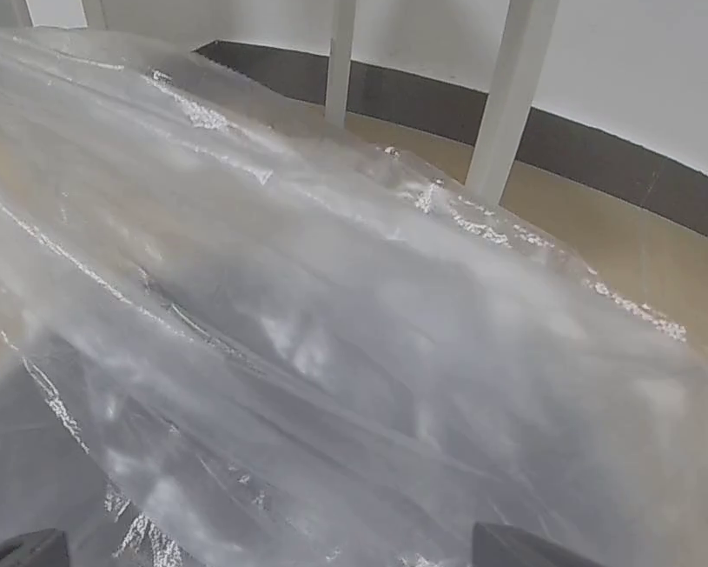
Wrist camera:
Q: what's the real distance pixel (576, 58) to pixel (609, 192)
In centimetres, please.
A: About 21.7 cm
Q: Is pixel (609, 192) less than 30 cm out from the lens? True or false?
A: False
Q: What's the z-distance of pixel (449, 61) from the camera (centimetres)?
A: About 67.6 cm
